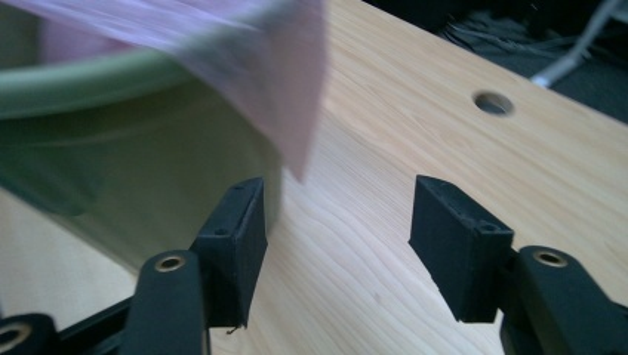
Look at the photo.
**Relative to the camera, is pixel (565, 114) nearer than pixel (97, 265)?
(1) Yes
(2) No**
2

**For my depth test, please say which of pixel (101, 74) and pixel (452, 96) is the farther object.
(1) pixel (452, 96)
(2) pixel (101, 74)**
1

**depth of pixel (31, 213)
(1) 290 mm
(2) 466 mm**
1

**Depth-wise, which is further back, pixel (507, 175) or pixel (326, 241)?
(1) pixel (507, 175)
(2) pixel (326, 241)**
1

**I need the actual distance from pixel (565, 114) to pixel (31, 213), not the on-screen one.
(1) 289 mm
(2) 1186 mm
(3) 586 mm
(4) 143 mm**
3

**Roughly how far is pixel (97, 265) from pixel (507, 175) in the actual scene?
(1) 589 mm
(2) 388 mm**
2

